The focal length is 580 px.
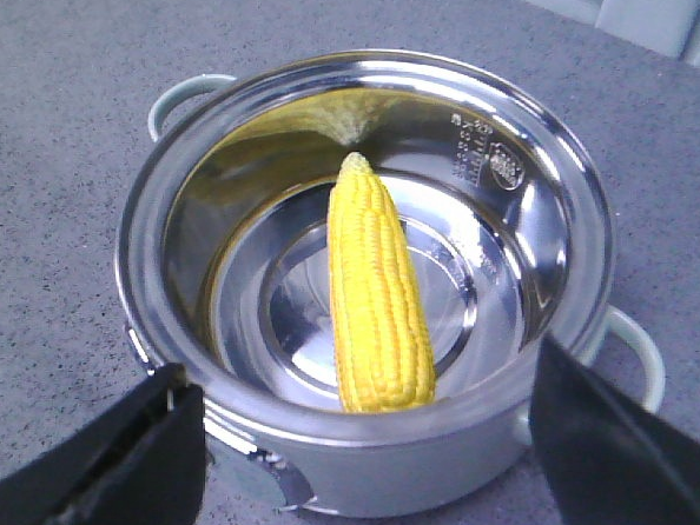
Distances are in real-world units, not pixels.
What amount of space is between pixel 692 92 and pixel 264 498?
48.5 cm

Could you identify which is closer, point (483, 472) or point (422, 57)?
point (483, 472)

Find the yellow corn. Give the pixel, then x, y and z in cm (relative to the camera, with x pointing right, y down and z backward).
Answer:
[374,292], at (1.3, 1.6, -30.1)

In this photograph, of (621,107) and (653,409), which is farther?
(621,107)

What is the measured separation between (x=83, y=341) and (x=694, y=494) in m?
0.399

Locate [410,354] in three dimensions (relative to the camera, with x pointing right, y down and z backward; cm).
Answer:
(2.9, 4.3, -27.5)

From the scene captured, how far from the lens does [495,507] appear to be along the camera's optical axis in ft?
1.092

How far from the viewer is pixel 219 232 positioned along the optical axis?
345mm

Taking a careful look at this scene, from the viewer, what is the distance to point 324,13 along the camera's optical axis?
592 mm

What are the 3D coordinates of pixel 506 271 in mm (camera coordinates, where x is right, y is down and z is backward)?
(92, 5, -342)

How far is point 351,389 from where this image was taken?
0.272m

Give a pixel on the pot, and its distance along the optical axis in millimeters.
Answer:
[568,198], 285 millimeters

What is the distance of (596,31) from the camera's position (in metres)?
0.558

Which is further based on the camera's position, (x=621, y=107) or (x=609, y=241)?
(x=621, y=107)

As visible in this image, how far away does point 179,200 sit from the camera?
0.303 m

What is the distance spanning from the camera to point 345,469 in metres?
0.236

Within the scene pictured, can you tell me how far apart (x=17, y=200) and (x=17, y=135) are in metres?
0.077

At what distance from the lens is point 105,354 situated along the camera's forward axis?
15.49 inches

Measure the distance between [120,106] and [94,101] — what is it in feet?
0.088
